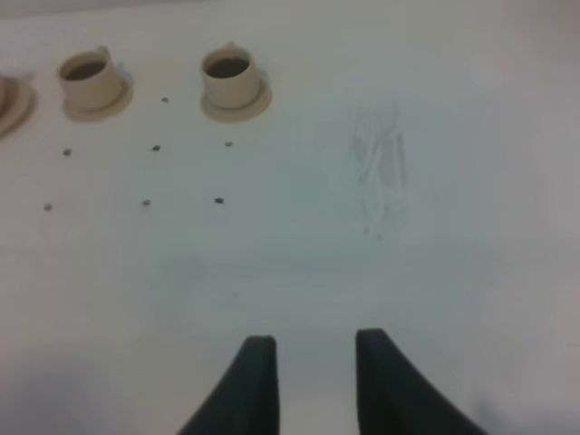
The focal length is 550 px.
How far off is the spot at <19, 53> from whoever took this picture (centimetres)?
67.2
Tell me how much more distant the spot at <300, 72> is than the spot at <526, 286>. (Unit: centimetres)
18.9
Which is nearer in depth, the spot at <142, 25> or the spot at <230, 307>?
spot at <230, 307>
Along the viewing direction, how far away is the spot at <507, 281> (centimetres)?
40.0
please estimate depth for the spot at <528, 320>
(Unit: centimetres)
37.9
